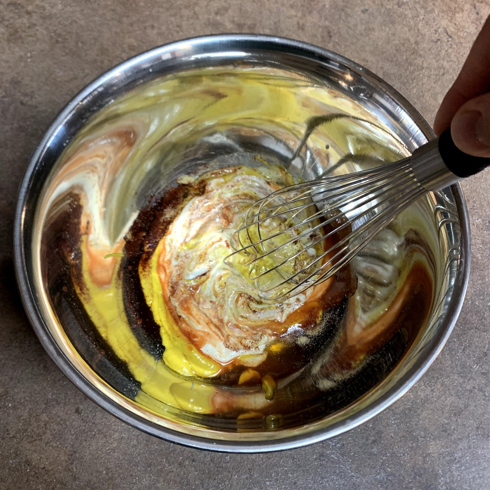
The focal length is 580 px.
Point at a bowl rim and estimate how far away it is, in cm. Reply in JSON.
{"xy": [147, 424], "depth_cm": 27.7}
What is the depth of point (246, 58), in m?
0.318
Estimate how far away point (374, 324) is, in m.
0.336
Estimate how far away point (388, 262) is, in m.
0.346
